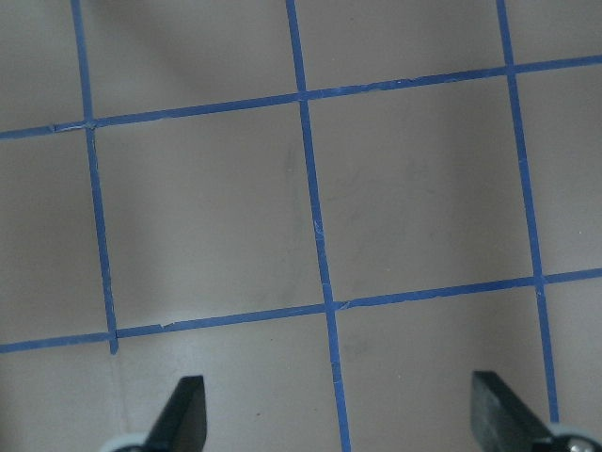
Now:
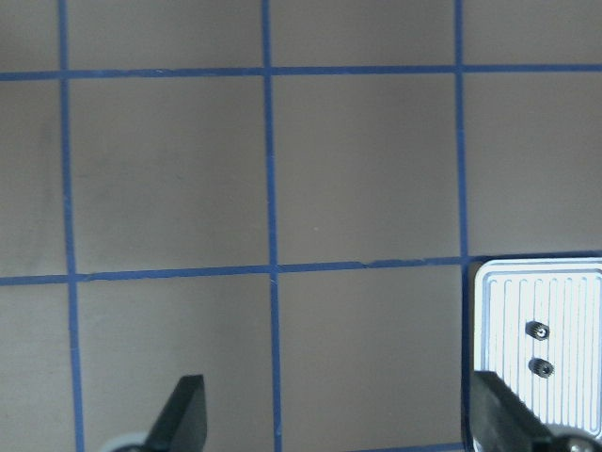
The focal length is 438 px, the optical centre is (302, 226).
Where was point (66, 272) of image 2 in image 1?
[323, 301]
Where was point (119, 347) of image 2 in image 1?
[384, 377]
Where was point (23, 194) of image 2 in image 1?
[272, 224]
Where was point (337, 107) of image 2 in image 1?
[587, 100]
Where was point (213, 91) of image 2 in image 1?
[456, 97]
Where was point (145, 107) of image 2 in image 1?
[388, 122]
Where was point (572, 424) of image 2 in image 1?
out of view
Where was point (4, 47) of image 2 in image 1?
[241, 76]
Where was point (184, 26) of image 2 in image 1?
[421, 34]
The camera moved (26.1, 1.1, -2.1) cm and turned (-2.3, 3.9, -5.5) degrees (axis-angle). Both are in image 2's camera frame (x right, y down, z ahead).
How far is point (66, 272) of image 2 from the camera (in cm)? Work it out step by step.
Same point in image 1: (323, 301)
Lens distortion: small
Without the rotation = (323, 301) rotated by (2.3, -3.9, 5.5) degrees = (287, 283)
Parallax in x = 287 - 66 = 221 px
Pixels from centre = 287 - 302 = -15 px
Depth = (focal length × move right - pixels from centre × move ahead) / parallax = (438 × 26.1 - (-15) × (-2.1)) / 221 = (11431.8 - 31.5) / 221 = 11400.3 / 221 = 51.6 cm
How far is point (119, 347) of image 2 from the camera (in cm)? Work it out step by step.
Same point in image 1: (384, 377)
Lens distortion: small
Without the rotation = (384, 377) rotated by (2.3, -3.9, 5.5) degrees = (339, 362)
Parallax in x = 339 - 119 = 220 px
Pixels from centre = 339 - 302 = 37 px
Depth = (focal length × move right - pixels from centre × move ahead) / parallax = (438 × 26.1 - 37 × (-2.1)) / 220 = (11431.8 - (-77.7)) / 220 = 11509.5 / 220 = 52.3 cm
